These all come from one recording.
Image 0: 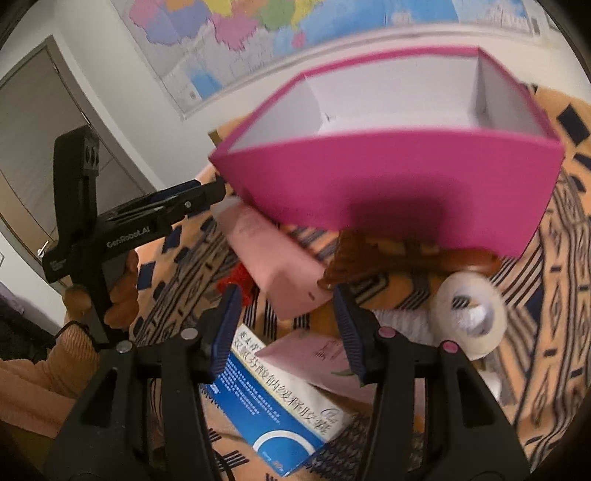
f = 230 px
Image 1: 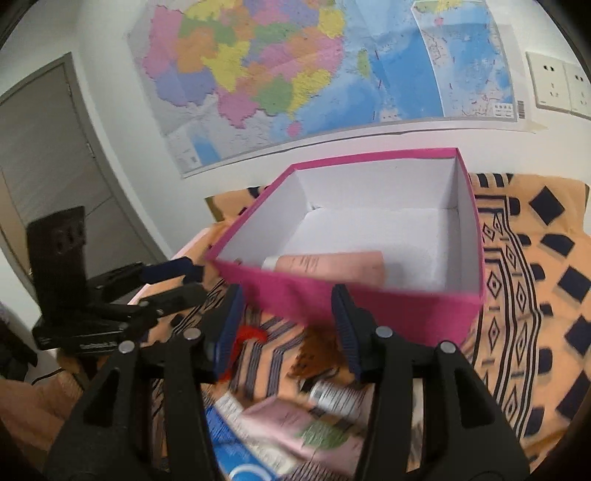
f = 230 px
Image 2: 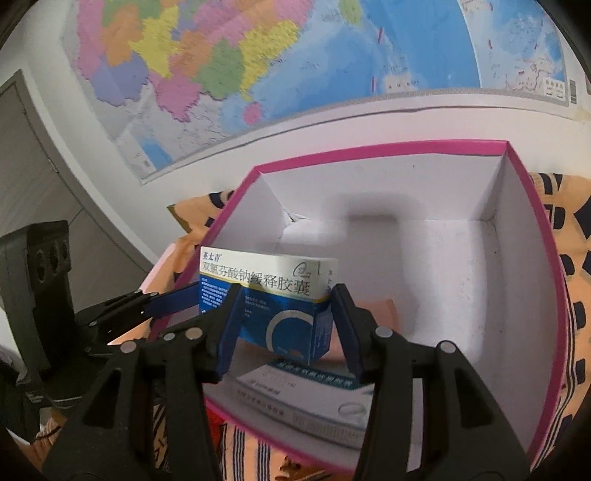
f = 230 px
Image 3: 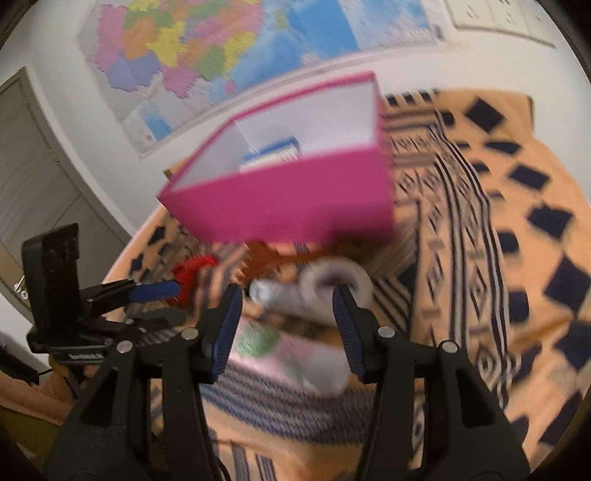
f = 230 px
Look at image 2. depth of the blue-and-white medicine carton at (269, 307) 5.0 in
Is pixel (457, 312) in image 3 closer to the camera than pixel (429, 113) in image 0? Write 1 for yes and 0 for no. 1
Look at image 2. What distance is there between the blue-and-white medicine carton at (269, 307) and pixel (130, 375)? 3.5 in
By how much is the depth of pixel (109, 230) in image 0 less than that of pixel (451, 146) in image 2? 1.4 in
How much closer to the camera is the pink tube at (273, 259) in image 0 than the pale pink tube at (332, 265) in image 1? 4.6 in
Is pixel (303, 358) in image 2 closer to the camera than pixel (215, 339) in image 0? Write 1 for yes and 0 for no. 0
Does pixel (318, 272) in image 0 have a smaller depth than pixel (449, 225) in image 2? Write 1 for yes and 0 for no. 1
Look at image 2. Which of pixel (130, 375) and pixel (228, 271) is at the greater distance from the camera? pixel (228, 271)
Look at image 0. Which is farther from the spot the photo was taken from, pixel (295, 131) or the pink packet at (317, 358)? pixel (295, 131)
